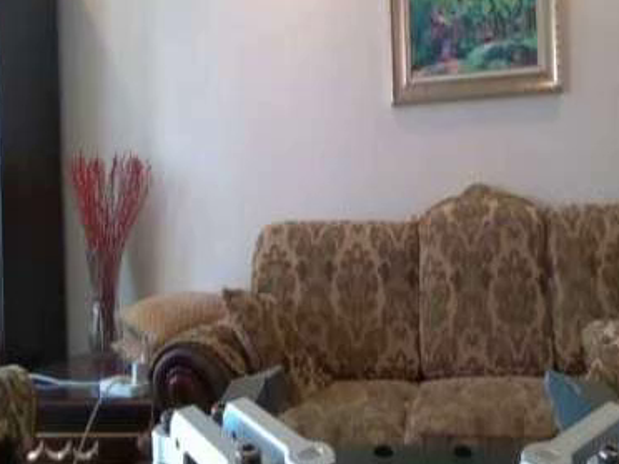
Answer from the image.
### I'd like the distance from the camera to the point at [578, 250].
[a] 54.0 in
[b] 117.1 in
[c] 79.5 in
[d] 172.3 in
c

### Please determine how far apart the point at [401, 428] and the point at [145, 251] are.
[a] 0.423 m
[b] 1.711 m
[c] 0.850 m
b

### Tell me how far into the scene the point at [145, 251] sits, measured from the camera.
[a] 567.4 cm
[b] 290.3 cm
b

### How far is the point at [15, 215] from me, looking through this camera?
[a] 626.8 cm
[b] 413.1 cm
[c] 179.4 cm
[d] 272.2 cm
d

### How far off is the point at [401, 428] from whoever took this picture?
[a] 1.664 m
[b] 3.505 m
a

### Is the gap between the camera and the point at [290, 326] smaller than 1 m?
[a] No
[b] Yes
a

